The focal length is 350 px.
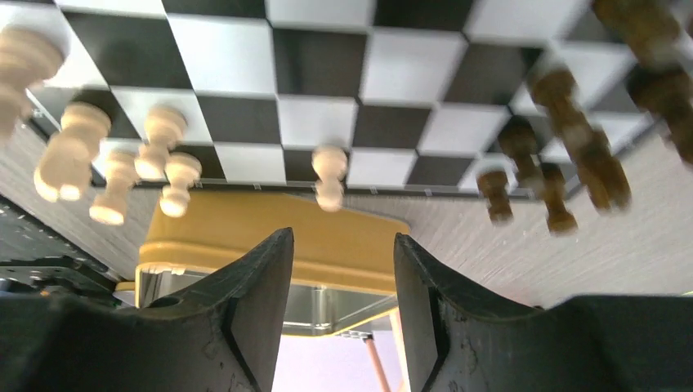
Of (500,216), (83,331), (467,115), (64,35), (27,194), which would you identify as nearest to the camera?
(83,331)

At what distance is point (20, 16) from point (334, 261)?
6.97 inches

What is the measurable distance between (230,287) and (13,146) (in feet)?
0.62

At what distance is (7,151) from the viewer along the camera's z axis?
19.2 cm

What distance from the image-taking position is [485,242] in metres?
0.31

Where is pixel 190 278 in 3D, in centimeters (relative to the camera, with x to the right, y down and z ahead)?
(-14.0, 7.2, 30.9)

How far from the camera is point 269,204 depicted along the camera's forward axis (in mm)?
223

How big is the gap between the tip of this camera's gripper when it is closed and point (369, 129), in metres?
0.05

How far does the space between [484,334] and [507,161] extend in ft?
0.48

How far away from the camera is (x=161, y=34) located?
115 millimetres

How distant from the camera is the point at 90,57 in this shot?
0.12 m

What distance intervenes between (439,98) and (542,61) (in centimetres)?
3.8

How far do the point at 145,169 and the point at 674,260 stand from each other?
47.1 centimetres

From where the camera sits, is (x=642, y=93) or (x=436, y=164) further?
(x=436, y=164)

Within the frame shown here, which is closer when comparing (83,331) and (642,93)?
(83,331)

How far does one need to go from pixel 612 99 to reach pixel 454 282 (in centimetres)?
11.5

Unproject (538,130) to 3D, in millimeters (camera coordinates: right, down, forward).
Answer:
(86, -30, 159)

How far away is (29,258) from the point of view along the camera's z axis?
321 mm

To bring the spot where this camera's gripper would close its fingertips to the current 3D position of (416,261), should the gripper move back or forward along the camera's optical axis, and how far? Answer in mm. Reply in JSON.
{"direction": "back", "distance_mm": 45}

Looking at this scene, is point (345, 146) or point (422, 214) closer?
point (345, 146)

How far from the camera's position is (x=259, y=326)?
9.3 centimetres

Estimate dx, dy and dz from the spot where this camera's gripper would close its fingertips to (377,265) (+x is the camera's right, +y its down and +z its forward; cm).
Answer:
(2.3, 2.9, 8.9)

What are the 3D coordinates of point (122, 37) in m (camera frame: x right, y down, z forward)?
(-0.074, -0.053, 0.115)

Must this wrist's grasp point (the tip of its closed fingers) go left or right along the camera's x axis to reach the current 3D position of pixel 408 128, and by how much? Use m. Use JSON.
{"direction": "right", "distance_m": 0.030}

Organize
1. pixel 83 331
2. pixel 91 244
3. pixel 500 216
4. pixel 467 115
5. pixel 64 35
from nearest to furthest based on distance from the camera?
pixel 83 331
pixel 64 35
pixel 467 115
pixel 500 216
pixel 91 244

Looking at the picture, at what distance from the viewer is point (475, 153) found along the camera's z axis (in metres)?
0.17

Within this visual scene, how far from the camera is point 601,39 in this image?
0.12 metres
